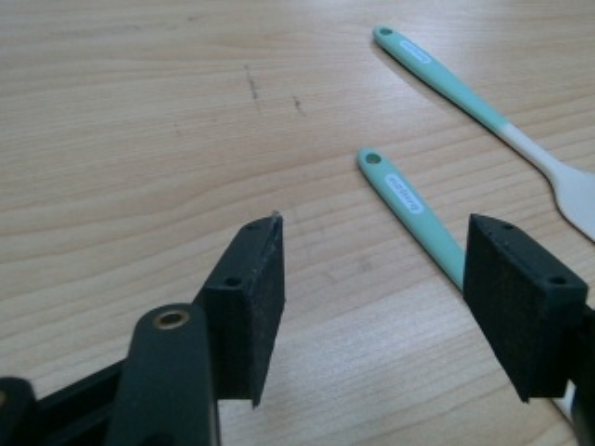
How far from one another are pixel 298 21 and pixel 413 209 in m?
0.162

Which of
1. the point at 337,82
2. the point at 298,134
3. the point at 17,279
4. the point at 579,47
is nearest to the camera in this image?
the point at 17,279

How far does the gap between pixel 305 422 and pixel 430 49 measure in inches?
9.00

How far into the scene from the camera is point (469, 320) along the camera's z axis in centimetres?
15.5

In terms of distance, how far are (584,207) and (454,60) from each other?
12.1 cm

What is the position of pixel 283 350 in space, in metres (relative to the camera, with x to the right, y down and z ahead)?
(-0.005, 0.047, 0.150)

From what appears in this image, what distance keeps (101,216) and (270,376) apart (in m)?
0.100

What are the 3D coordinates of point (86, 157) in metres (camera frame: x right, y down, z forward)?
(-0.099, -0.031, 0.199)

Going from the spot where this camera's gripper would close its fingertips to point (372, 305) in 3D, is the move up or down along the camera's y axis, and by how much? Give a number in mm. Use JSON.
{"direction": "down", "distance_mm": 25}

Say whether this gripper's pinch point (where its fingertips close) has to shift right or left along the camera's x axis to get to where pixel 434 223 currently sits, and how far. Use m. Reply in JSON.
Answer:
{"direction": "right", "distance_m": 0.039}

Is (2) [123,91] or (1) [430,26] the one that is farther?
(1) [430,26]

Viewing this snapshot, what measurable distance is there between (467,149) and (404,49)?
0.077 m

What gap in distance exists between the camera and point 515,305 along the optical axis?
7.5 centimetres

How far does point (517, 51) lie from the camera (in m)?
0.253

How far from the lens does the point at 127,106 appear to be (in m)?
0.217

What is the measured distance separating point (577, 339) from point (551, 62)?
0.251 m

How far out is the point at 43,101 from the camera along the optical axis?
0.219 metres

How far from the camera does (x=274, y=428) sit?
0.445 ft

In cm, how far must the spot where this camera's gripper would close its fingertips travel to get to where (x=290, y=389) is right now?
6.3

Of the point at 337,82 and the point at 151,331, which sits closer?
the point at 151,331

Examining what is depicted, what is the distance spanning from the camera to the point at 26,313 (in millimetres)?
158

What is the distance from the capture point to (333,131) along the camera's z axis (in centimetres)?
21.0

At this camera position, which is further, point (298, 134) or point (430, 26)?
point (430, 26)

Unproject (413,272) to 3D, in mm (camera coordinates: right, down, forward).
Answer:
(49, 21, 166)

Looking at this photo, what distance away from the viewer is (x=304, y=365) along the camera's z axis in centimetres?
14.7

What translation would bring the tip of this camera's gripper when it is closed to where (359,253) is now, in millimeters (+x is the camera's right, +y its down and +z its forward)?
(6, 6, 59)

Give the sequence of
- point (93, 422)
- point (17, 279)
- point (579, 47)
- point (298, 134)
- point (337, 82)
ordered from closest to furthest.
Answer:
point (93, 422)
point (17, 279)
point (298, 134)
point (337, 82)
point (579, 47)
